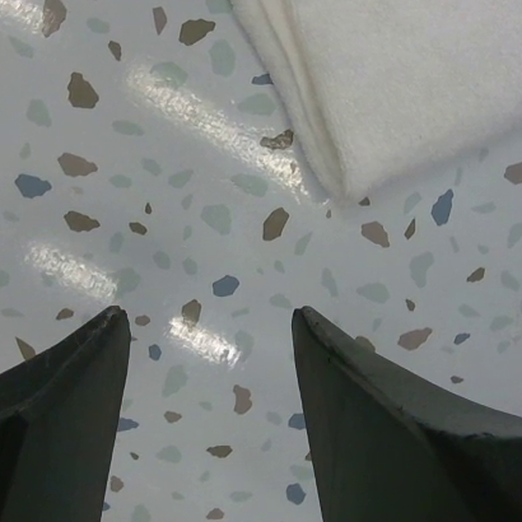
**Give me the range from the camera to the white cloth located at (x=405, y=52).
a: 24.7 cm
b: 50.8 cm
c: 214.8 cm
d: 104.4 cm**
a: 24.7 cm

**Say whether the arm needs to shift left or right to align with the white cloth.
a: left
b: right**
b: right

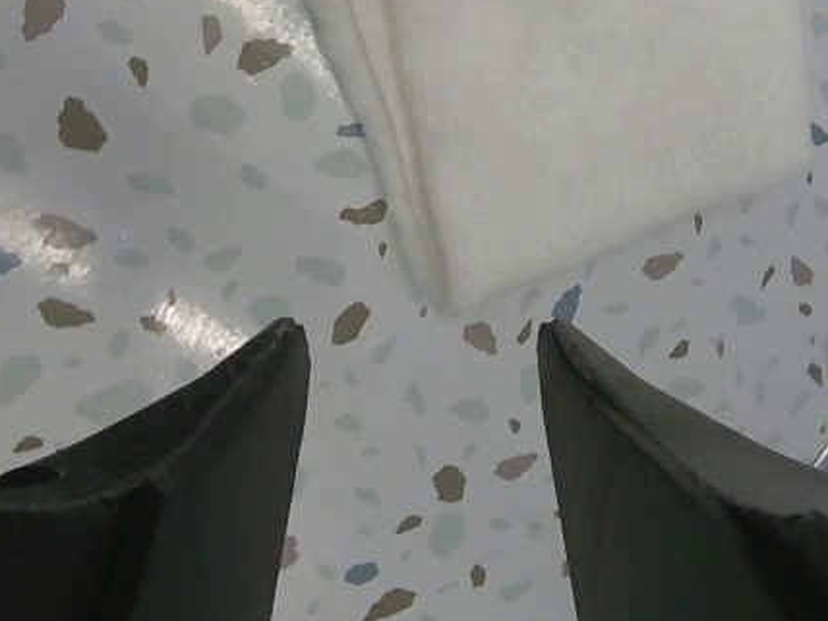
**Give me the range from the camera to the white cloth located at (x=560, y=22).
a: 6.3 cm
b: 28.4 cm
c: 13.4 cm**
b: 28.4 cm

**Say whether the arm needs to shift left or right to align with the white cloth.
a: left
b: right**
b: right

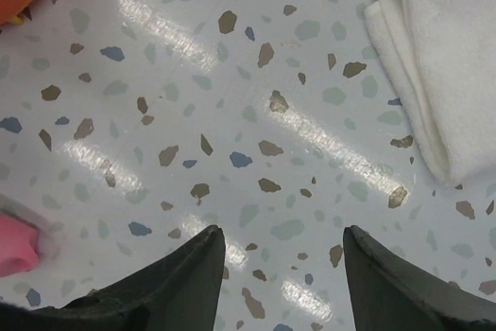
**Give me the range from the camera to the white cloth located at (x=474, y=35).
a: 28.3 cm
b: 13.4 cm
c: 6.4 cm
d: 59.9 cm**
a: 28.3 cm

**Say whether the arm needs to shift left or right to align with the white cloth.
a: left
b: right**
b: right

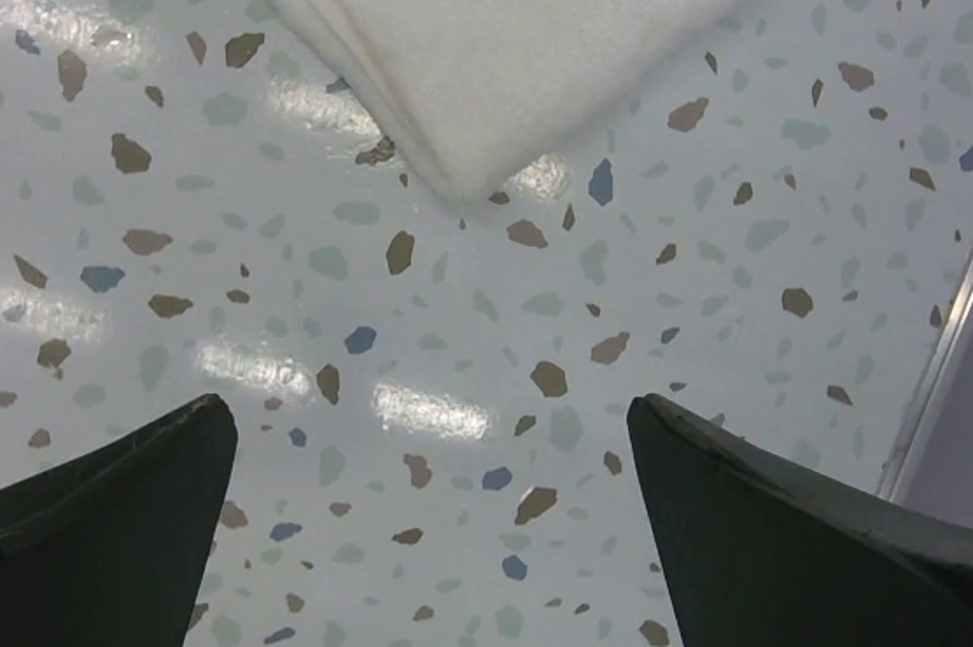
**Give me the range from the camera to the white cloth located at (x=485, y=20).
a: 56.7 cm
b: 114.9 cm
c: 28.0 cm**
c: 28.0 cm

**Say whether the arm needs to shift left or right to align with the white cloth.
a: right
b: left**
a: right

